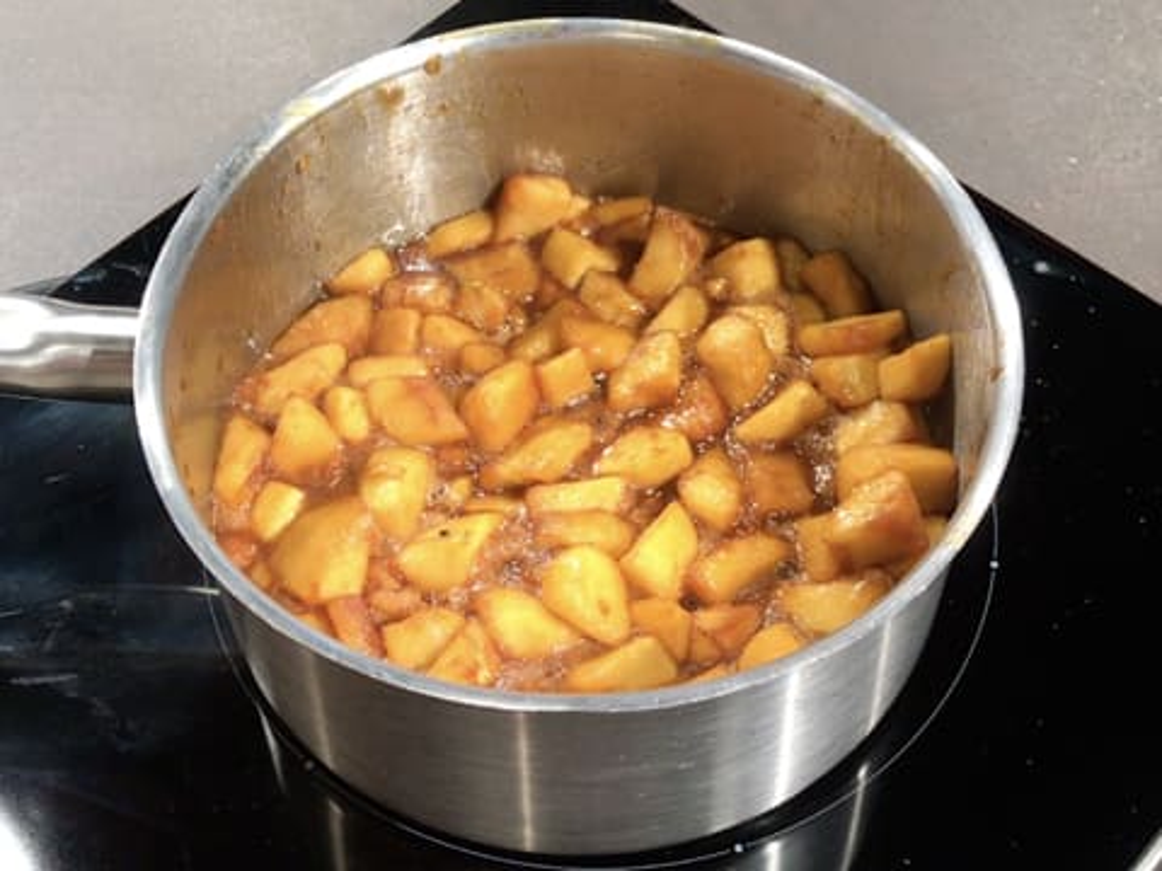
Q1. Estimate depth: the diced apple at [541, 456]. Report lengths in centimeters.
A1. 53.2 cm

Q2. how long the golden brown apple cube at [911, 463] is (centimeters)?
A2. 2.7 cm

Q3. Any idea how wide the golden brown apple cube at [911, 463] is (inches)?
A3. 0.6 in

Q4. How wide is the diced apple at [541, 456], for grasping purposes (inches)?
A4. 0.5 in

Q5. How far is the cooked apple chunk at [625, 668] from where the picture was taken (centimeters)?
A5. 48.6 cm

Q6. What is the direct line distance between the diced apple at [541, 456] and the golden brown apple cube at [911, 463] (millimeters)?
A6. 82 mm

